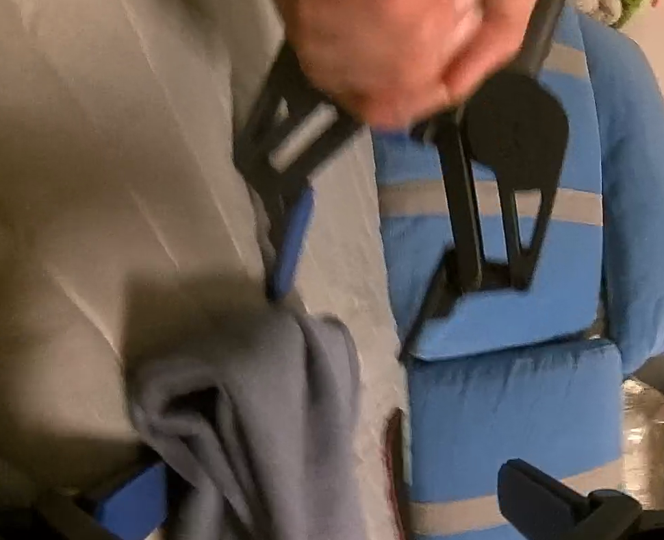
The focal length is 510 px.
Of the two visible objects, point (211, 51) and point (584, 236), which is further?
point (584, 236)

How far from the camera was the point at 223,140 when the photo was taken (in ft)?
0.697

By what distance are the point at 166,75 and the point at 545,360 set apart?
573 millimetres

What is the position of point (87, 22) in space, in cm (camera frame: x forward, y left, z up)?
(13.0, 7.4, 7.8)

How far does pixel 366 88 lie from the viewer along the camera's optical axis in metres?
0.148

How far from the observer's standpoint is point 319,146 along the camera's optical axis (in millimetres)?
202

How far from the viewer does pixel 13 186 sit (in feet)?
0.336

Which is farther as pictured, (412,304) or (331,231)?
(412,304)

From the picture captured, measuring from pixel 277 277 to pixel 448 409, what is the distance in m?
0.422

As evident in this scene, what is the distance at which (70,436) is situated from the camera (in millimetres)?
105

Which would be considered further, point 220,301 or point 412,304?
point 412,304

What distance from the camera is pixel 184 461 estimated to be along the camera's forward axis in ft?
0.418

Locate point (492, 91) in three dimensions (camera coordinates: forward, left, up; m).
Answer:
(0.174, -0.058, 0.067)

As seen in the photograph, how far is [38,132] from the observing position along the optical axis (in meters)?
0.111

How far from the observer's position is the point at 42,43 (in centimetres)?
11.3

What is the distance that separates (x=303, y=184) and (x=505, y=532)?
1.767 feet

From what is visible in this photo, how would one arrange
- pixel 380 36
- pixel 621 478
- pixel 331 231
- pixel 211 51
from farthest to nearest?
pixel 621 478, pixel 331 231, pixel 211 51, pixel 380 36

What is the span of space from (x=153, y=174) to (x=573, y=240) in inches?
23.11

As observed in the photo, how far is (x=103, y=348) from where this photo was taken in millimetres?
122

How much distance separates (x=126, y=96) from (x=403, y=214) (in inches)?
18.60

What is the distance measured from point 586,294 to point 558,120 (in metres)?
0.541

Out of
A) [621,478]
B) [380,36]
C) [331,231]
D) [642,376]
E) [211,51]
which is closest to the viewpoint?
[380,36]

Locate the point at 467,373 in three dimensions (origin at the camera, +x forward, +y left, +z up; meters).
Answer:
(0.595, -0.165, -0.123)
